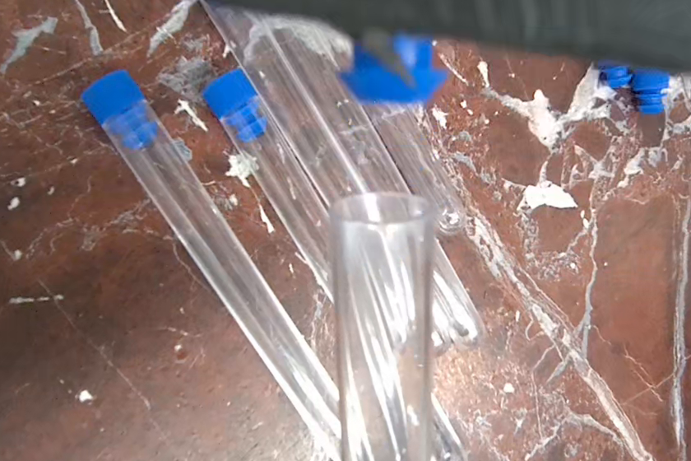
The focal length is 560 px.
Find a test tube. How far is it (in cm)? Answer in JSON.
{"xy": [117, 103], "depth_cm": 16.6}
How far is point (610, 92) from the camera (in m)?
0.262
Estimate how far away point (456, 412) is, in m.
0.220
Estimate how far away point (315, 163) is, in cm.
20.1
